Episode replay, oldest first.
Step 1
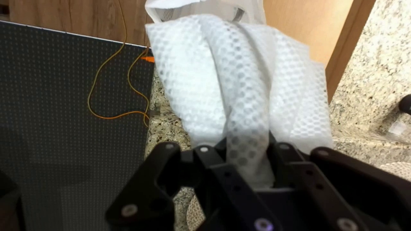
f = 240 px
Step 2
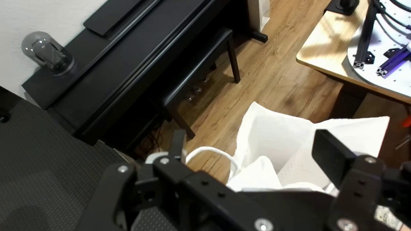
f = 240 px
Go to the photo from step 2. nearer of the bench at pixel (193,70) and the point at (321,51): The point at (321,51)
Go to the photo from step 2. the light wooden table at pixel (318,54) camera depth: 0.8 m
